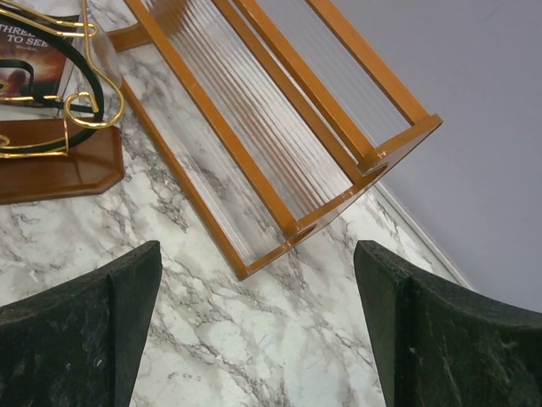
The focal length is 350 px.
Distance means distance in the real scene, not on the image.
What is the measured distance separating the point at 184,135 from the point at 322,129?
256 millimetres

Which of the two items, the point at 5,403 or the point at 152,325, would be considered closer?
the point at 5,403

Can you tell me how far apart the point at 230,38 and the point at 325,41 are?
40.7 cm

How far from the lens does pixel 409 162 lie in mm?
615

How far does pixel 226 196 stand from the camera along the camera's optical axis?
1.918 ft

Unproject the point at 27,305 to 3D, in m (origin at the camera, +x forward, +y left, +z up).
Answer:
(0.083, 0.058, -0.024)

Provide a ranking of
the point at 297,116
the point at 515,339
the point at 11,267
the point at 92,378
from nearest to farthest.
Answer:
the point at 515,339, the point at 92,378, the point at 11,267, the point at 297,116

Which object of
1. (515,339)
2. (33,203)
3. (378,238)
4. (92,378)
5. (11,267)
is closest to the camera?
(515,339)

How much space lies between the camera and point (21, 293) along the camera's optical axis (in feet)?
1.500

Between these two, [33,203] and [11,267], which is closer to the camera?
[11,267]

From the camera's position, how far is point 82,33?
13.53 inches

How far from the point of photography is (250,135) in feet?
2.115

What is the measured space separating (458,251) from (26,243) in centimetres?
69.6

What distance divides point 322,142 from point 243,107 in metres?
0.245

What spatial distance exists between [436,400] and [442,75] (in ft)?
1.687

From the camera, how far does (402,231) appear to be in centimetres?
64.6

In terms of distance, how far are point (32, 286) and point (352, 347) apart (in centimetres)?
46.2

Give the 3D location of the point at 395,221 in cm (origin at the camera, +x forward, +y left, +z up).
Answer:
(65.2, -23.4, -3.4)

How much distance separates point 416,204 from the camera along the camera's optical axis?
25.58 inches

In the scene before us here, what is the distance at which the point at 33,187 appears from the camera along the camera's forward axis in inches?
19.77

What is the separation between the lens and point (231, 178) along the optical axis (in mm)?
601

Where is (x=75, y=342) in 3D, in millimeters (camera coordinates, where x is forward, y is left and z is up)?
(83, 46, -33)

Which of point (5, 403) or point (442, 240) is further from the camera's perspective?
point (442, 240)
